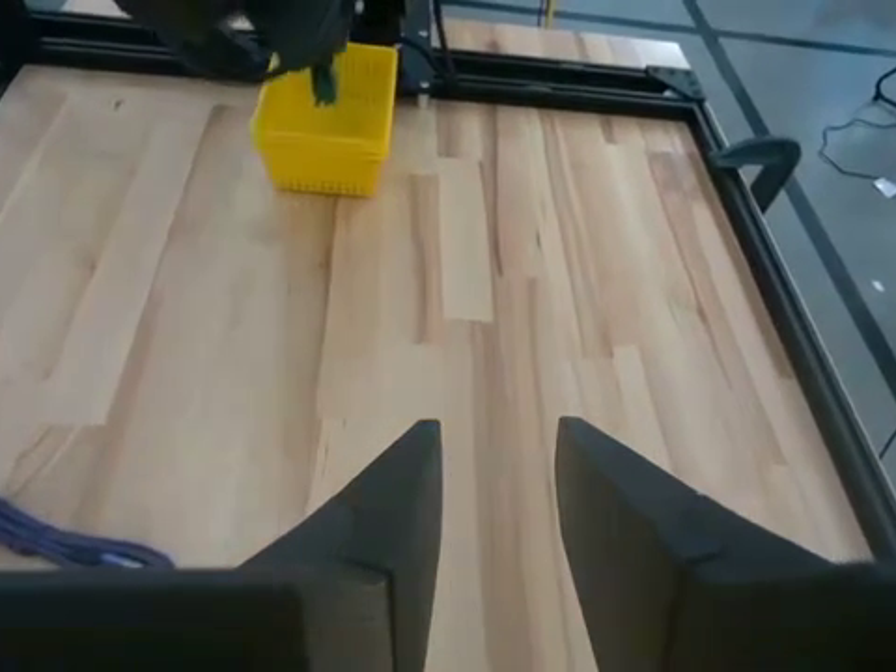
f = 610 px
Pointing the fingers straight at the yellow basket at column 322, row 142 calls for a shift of 11.4 centimetres left and 3.3 centimetres up.
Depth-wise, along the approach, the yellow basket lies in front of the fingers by 42.8 centimetres.
